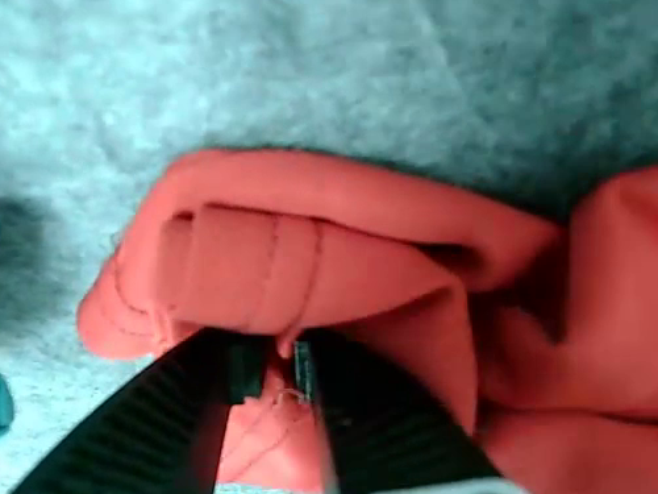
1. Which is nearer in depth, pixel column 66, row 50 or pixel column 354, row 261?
pixel column 66, row 50
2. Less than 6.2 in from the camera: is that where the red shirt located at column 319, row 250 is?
yes
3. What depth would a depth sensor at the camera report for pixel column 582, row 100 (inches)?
around 3.5 in
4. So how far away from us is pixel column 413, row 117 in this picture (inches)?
around 3.5 in
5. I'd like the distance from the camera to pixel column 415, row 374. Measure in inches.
around 4.1 in
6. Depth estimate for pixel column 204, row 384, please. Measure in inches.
around 4.1 in
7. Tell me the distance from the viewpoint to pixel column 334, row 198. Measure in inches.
around 3.7 in
